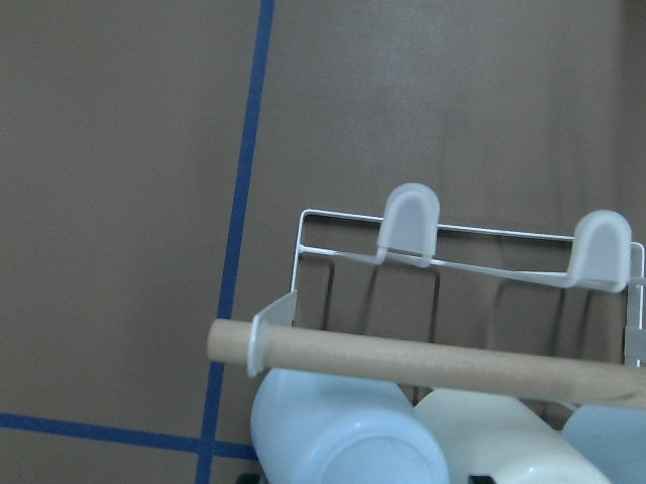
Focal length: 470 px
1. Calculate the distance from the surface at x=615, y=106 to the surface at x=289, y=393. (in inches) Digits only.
12.0
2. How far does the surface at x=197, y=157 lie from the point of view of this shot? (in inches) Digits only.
13.1
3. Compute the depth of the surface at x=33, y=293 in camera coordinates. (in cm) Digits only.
32.7
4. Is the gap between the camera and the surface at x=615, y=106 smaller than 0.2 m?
no
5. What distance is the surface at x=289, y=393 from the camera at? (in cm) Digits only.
18.6
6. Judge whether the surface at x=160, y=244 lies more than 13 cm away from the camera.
yes
